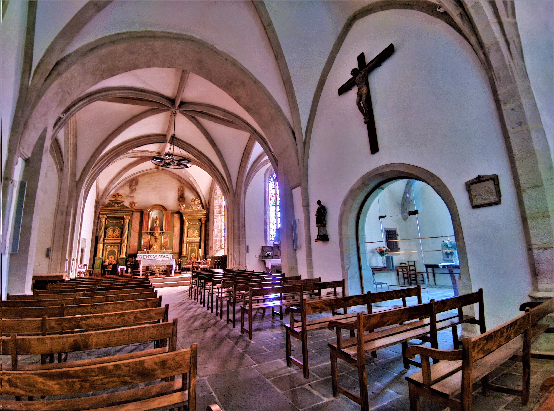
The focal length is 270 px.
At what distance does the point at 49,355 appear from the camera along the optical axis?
3258 millimetres

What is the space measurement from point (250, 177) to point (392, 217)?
8742mm

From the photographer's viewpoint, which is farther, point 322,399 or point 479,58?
point 479,58

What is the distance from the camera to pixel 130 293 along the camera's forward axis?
381 centimetres

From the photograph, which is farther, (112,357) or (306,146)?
(306,146)

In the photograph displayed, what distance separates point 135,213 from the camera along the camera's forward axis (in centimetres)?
1945

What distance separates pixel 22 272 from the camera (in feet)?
18.1

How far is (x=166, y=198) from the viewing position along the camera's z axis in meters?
20.4

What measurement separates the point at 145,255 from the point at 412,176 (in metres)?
14.9

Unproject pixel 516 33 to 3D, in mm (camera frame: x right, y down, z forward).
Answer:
(3142, -2260, 3598)

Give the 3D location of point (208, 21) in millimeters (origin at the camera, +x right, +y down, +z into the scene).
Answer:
(-1625, -4368, 6523)

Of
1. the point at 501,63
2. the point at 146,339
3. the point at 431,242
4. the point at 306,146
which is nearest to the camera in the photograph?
the point at 146,339

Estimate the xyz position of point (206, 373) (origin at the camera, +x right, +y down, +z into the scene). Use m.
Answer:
(-0.74, 1.75, 2.85)

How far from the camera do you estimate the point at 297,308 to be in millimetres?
2945

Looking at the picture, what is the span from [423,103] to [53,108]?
7.38 meters

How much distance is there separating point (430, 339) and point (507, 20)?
4210 mm

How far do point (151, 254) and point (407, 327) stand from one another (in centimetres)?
1554

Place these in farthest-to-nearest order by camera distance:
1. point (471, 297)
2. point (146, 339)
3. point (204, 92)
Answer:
point (204, 92) → point (471, 297) → point (146, 339)

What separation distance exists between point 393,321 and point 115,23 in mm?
7344

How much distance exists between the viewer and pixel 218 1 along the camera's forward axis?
6270 millimetres

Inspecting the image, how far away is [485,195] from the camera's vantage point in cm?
395

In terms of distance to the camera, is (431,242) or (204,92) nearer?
(431,242)

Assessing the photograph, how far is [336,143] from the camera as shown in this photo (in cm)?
687
